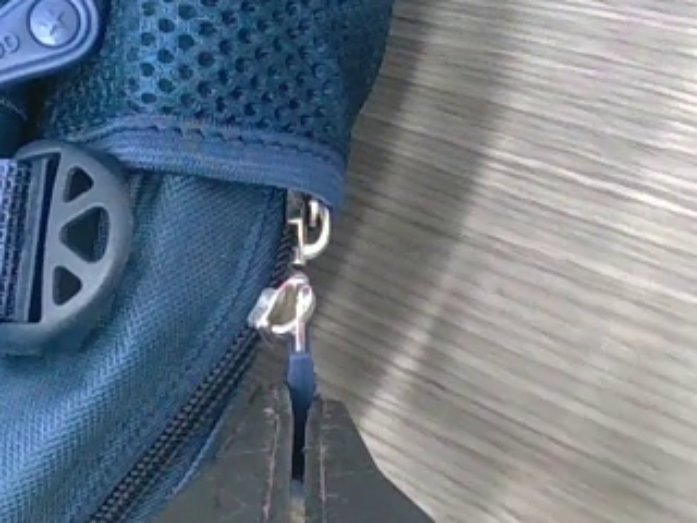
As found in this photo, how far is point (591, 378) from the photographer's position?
7.06 inches

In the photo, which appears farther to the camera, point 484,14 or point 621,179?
point 484,14

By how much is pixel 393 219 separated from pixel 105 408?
93mm

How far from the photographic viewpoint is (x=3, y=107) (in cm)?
14.6

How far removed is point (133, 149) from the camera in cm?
13.6

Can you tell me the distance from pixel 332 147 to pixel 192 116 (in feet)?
0.086

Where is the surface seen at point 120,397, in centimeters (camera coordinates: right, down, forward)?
(-3.7, 2.2, 13.7)

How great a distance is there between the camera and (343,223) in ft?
0.699

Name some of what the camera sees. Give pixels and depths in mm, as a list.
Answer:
- small silver slider (282,308): 144 mm

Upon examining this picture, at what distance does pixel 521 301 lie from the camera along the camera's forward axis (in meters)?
0.189

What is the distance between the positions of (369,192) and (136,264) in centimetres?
8.6

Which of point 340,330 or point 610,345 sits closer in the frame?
point 610,345

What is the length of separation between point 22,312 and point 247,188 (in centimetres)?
4.2

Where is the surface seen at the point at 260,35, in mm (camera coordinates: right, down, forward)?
(-15, -37, 142)

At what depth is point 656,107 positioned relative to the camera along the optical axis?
18.4 centimetres

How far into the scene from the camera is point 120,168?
0.450 ft

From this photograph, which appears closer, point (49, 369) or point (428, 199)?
point (49, 369)

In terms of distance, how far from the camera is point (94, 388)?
0.135 metres
